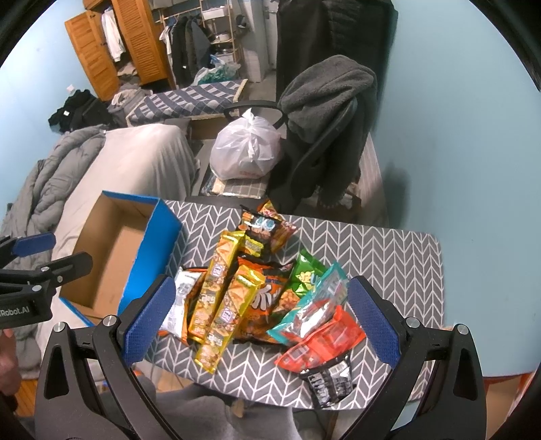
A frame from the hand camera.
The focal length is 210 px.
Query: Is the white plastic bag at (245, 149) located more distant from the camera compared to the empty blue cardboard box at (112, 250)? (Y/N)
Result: Y
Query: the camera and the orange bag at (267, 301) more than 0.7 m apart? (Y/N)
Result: N
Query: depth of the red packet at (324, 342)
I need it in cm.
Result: Estimated at 28.6 cm.
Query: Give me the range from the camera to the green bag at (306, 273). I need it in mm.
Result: 342 mm, roughly.
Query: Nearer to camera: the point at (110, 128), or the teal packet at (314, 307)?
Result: The teal packet at (314, 307) is closer to the camera.
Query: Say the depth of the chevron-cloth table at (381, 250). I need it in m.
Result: About 0.394 m.
